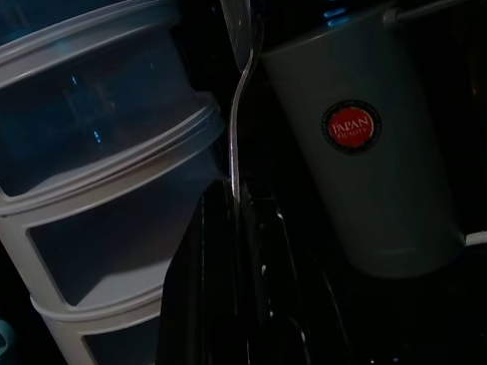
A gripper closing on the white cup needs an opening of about 108 mm.
